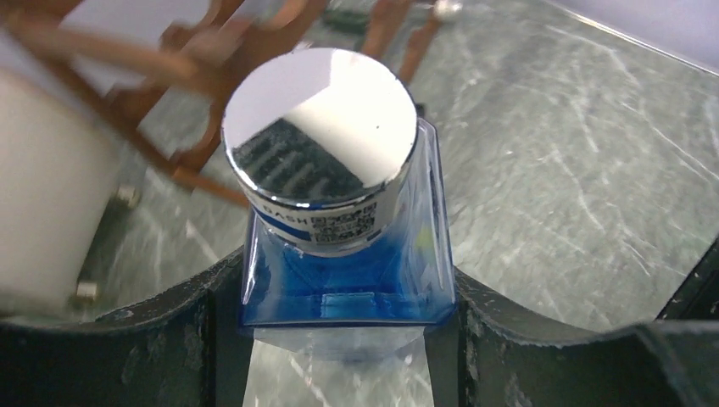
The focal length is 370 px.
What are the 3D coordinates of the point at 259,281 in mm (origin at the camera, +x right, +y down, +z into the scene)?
(-24, 18, 88)

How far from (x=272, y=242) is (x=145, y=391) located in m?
0.038

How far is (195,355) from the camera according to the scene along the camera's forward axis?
81 mm

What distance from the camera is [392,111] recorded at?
0.212 feet

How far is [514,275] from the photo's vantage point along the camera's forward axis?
0.373m

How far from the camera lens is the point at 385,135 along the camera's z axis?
0.063 m

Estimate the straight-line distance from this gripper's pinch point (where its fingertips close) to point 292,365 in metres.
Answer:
0.263

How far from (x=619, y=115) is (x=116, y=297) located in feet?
2.099

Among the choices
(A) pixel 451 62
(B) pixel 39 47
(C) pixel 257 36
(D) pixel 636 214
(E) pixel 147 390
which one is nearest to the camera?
(E) pixel 147 390

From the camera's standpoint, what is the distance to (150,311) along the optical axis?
77mm

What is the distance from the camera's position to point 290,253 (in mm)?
86

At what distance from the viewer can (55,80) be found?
0.306 m

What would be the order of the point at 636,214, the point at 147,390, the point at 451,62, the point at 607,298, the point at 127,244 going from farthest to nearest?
1. the point at 451,62
2. the point at 127,244
3. the point at 636,214
4. the point at 607,298
5. the point at 147,390

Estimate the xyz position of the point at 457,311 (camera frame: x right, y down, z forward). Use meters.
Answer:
(0.025, 0.027, 0.092)

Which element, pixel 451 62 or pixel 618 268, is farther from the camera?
pixel 451 62

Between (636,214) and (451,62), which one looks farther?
(451,62)

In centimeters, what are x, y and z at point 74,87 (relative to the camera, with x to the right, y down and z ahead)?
(-24.6, -10.2, 31.2)

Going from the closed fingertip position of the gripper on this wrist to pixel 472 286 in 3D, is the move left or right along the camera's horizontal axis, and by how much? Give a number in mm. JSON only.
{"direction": "right", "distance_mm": 37}

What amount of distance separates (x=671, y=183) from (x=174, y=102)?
661 mm

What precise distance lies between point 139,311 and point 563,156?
1.514 feet

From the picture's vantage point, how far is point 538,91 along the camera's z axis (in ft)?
1.566

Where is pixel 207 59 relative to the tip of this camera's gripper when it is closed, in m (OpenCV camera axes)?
(-0.071, -0.091, 0.035)

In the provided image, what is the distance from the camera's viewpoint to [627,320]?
1.116 ft

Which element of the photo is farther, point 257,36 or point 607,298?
point 607,298

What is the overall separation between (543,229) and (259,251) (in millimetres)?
375

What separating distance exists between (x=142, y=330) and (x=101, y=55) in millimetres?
247

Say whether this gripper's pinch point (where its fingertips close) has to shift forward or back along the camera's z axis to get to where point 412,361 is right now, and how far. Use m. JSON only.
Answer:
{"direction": "forward", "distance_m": 0.200}
